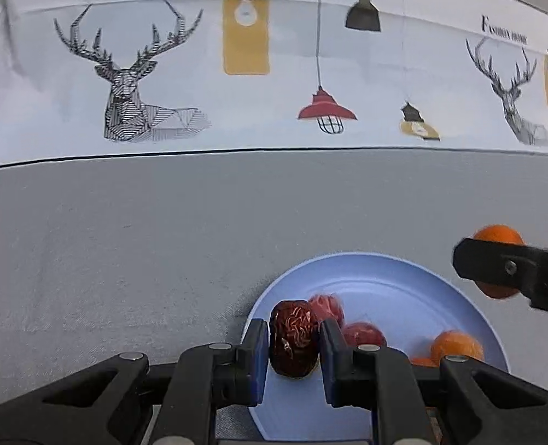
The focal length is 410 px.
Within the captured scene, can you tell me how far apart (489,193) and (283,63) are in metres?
0.313

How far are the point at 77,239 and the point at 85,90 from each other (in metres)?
0.226

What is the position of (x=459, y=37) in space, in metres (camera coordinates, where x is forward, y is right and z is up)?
(0.564, 0.297, 0.303)

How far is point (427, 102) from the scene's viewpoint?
56.2 centimetres

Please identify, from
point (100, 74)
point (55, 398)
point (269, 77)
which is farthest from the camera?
point (269, 77)

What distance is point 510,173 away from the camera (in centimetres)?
50.5

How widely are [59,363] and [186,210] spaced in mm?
178

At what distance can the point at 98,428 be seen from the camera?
0.062m

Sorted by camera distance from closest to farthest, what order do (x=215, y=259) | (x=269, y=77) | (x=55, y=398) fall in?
(x=55, y=398)
(x=215, y=259)
(x=269, y=77)

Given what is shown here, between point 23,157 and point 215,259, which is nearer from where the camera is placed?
point 215,259

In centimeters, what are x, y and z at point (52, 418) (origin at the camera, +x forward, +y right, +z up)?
(6.2, -4.3, -3.7)

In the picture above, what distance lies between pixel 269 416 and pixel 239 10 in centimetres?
46.8

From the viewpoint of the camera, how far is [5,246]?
0.297 metres

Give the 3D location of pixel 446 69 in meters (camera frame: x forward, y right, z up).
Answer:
(0.570, 0.269, 0.245)

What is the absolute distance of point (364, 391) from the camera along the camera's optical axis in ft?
0.318

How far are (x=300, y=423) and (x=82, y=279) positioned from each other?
194 millimetres

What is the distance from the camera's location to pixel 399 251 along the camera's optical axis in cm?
36.4

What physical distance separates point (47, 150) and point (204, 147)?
179 mm

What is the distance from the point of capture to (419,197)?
429 mm

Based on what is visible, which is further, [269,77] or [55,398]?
[269,77]

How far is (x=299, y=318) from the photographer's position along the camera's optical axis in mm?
149

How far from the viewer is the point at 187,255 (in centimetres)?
32.7

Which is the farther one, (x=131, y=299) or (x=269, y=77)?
(x=269, y=77)
